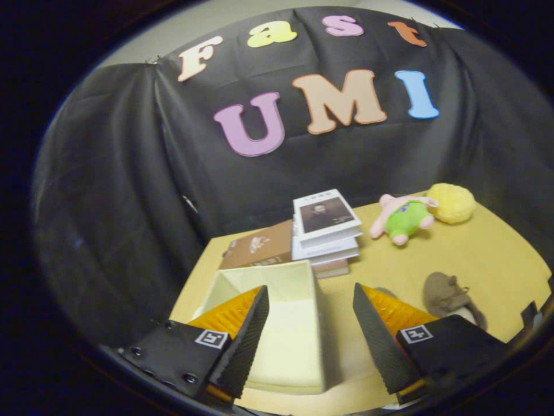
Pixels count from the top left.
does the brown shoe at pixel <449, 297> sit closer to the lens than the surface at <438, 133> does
Yes.
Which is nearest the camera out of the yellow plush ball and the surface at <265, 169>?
Pretty sure it's the yellow plush ball.
